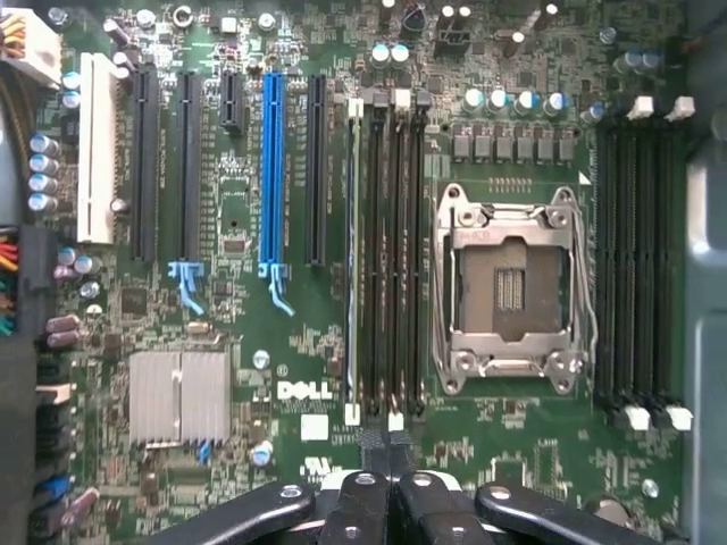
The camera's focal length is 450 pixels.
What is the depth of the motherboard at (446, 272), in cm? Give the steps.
Actual size ≈ 30.3 cm
Edge pixels: (52, 272), (683, 272)
Size in pixels = 683 - 52 = 631 px
Depth = focal length × actual size / size in pixels = 450 × 30.3 / 631 = 21.6 cm
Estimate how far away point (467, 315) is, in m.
0.22
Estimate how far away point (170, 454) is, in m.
0.21
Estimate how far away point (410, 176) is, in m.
0.22
